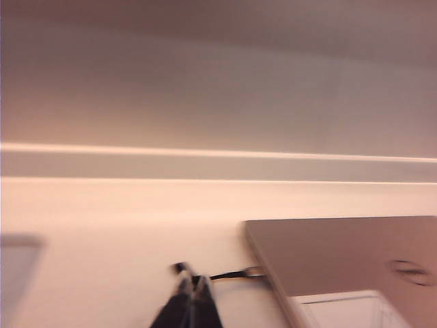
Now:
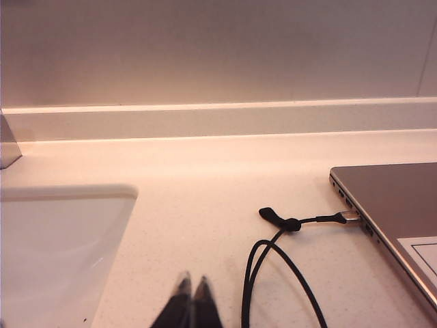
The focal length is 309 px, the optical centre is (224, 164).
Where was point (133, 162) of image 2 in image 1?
[48, 205]
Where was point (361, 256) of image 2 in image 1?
[262, 312]
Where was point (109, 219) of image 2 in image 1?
[12, 274]
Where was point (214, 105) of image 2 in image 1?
[142, 149]
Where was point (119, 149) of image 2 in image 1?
[34, 190]
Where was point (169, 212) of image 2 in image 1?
[80, 266]
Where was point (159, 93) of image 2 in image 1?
[84, 133]
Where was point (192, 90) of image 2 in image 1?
[121, 133]
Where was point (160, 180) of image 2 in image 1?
[75, 227]
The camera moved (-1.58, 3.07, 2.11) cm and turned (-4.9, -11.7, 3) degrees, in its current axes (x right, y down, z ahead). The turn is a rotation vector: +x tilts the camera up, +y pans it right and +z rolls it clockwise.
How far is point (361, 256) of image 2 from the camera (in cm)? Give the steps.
In image 1: (262, 312)
Lens distortion: small
Without the rotation = (262, 312) rotated by (4.9, 11.7, -3) degrees = (333, 283)
Disparity in x = 333 - 361 = -28 px
Pixels from centre = 333 - 224 = 109 px
Depth = (focal length · move right - pixels from centre · move ahead) / disparity = (309 · (-1.58) - 109 · 2.11) / (-28) = (-488.22 - 229.99) / (-28) = -718.21 / (-28) = 25.7 cm
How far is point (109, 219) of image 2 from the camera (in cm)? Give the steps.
In image 1: (12, 274)
Lens distortion: small
Without the rotation = (12, 274) rotated by (4.9, 11.7, -3) degrees = (103, 243)
Disparity in y = 243 - 219 = 24 px
Pixels from centre = 243 - 164 = 79 px
Depth = (focal length · move down - pixels from centre · move ahead) / disparity = (309 · 3.07 - 79 · 2.11) / 24 = (948.63 - 166.69) / 24 = 781.94 / 24 = 32.6 cm
